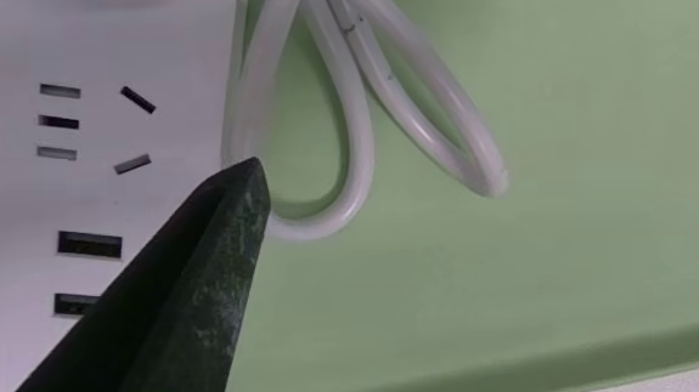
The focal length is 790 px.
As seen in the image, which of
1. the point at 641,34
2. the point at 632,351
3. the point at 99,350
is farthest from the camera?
the point at 632,351

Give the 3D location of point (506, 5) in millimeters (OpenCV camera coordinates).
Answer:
(41, -50, 201)

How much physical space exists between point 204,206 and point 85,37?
69 millimetres

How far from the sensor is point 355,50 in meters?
0.19

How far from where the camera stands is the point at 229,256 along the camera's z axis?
111 mm

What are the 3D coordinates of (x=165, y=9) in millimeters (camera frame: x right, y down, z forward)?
(-35, -37, 166)

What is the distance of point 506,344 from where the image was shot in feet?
0.74

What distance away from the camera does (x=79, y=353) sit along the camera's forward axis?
8.9 centimetres

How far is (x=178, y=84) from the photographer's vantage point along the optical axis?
0.558 ft

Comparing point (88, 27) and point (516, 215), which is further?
point (516, 215)

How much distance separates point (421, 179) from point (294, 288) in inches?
1.76

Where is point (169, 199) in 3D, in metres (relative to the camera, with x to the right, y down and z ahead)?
(-0.037, 0.001, 0.177)

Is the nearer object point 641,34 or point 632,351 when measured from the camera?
point 641,34

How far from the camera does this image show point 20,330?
0.595ft

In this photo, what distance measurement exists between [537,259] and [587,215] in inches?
0.75

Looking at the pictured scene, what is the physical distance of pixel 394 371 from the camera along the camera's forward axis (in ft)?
0.74

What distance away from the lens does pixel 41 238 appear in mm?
177

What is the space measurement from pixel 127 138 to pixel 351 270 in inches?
2.79

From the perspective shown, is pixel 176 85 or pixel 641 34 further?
pixel 641 34

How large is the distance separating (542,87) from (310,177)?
0.07m

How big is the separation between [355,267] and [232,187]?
103 mm

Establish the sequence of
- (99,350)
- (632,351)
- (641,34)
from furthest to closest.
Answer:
(632,351)
(641,34)
(99,350)

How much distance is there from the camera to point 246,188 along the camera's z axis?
11.8 centimetres
